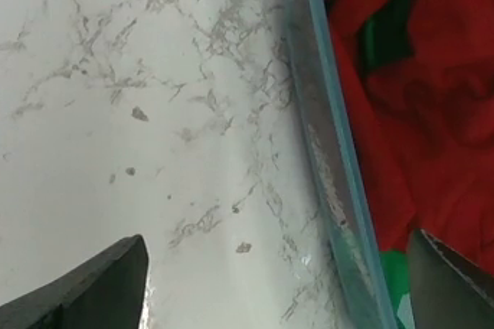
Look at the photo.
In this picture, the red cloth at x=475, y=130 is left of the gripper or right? right
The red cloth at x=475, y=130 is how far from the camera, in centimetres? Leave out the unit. 35.5
